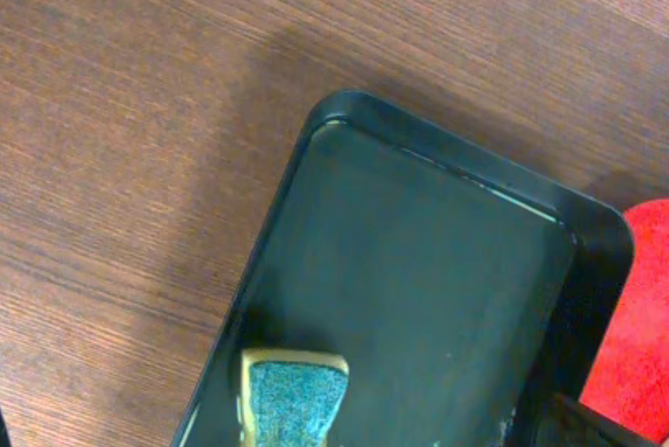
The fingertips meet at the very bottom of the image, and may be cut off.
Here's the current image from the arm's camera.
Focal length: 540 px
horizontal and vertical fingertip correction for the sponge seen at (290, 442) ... Right by 0.3 inches / down by 5.4 inches
